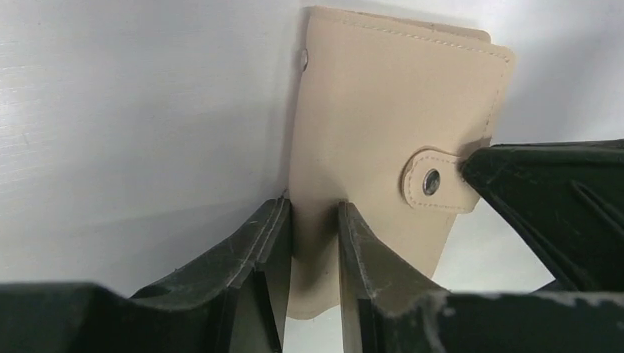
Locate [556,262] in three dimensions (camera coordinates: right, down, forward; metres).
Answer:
(0.076, 0.027, 0.132)

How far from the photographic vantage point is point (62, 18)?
103 mm

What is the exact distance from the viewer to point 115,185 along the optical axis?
0.409ft

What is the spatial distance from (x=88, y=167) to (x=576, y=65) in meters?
0.213

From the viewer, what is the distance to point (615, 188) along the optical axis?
4.59 inches

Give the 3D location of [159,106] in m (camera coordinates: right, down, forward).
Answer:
(-0.042, -0.020, 0.121)

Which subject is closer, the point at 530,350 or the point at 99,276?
the point at 530,350

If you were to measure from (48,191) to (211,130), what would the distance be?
4.6 cm

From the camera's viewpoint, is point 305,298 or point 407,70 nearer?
point 407,70

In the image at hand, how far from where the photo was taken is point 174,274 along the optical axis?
8.5 cm

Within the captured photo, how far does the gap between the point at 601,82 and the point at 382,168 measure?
0.503 feet

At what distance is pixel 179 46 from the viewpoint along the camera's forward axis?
0.117 m

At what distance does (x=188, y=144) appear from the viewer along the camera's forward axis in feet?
0.425

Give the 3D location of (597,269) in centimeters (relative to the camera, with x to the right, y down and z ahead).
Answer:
(8.0, 2.6, 11.9)

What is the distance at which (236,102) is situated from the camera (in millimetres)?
131

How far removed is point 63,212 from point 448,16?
141 mm

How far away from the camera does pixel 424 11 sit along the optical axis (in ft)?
0.491

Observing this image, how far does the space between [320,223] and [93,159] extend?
0.232 feet

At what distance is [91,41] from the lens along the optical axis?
0.107m

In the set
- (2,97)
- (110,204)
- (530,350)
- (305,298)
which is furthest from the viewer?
(305,298)

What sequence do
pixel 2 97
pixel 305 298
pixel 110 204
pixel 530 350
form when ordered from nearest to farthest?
1. pixel 530 350
2. pixel 2 97
3. pixel 110 204
4. pixel 305 298

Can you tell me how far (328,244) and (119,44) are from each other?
0.292ft
